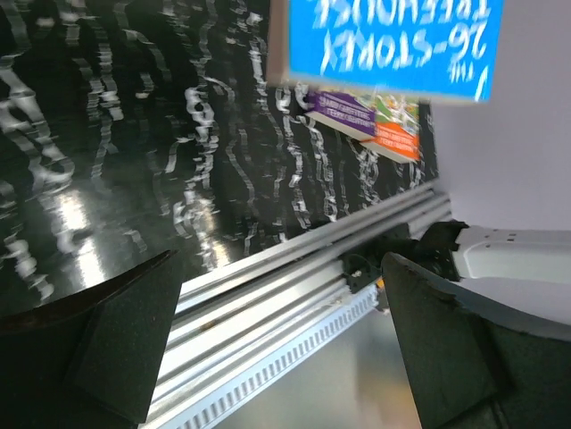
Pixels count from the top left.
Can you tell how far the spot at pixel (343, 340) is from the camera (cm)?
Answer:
Roughly 54.8 cm from the viewpoint.
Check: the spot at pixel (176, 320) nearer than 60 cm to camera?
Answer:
yep
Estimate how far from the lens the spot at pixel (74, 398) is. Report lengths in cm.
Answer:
It's about 7.5 cm away.
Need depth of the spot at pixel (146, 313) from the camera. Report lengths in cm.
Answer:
The depth is 11.1 cm.
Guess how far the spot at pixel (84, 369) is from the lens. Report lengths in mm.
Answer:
The spot at pixel (84, 369) sits about 78 mm away.
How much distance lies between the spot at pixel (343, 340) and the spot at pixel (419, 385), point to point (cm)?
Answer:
I'd say 46.1 cm.
